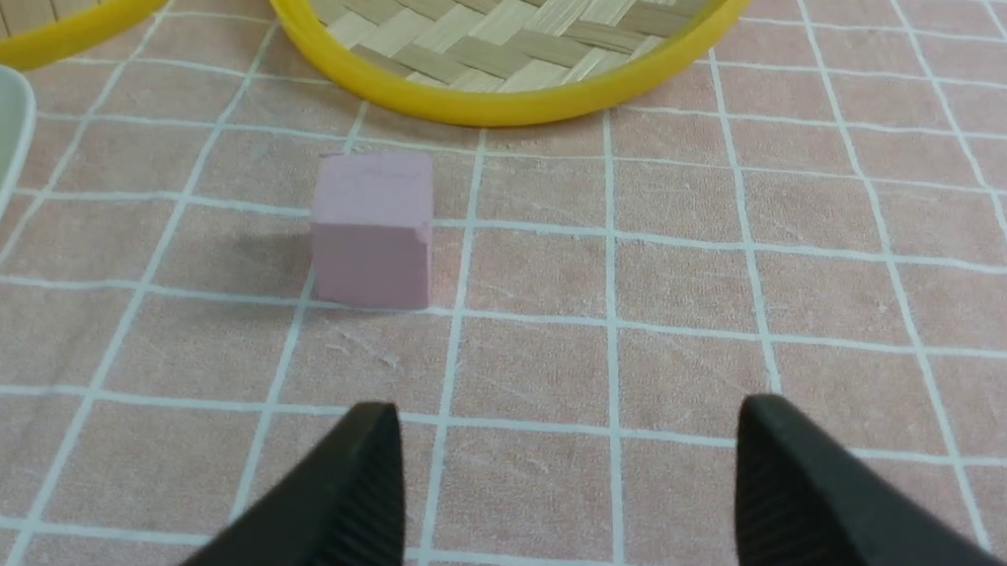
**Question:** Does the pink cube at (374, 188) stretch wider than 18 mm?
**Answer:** Yes

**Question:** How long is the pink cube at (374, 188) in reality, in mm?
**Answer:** Estimated 48 mm.

